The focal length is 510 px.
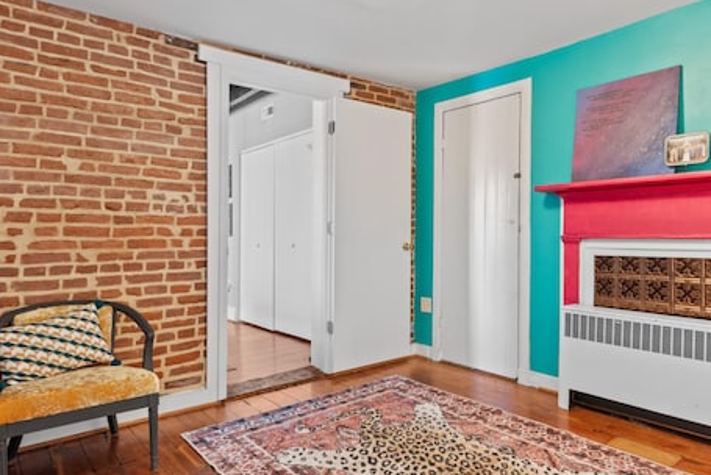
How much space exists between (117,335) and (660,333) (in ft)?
10.1

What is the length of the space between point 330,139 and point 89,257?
6.11 ft

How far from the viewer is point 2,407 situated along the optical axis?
224 centimetres

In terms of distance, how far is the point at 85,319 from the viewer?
9.09 feet

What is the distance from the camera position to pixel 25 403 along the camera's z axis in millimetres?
2287

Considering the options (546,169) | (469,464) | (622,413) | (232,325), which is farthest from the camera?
(232,325)

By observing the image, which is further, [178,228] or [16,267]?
[178,228]

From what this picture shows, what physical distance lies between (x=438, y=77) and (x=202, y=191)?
6.81 ft

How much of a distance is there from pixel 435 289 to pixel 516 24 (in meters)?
2.25

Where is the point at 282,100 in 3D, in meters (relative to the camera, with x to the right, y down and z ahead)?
(-0.75, -1.42, 5.44)

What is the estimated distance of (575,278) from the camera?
3.27 metres

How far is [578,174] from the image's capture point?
327cm

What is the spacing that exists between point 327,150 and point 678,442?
301 centimetres

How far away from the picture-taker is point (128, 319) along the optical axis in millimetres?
3186

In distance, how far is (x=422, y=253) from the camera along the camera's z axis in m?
4.57

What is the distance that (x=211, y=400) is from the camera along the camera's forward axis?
11.4ft

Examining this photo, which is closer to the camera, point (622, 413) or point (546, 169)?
point (622, 413)

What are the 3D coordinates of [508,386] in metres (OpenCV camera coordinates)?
(1.11, 1.08, 3.63)

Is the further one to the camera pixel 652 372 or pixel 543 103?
pixel 543 103

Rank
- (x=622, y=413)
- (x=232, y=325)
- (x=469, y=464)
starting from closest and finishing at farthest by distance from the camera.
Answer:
1. (x=469, y=464)
2. (x=622, y=413)
3. (x=232, y=325)

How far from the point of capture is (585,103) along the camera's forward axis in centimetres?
327

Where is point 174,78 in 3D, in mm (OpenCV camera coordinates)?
(-1126, -996, 3340)

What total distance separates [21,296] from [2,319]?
256mm
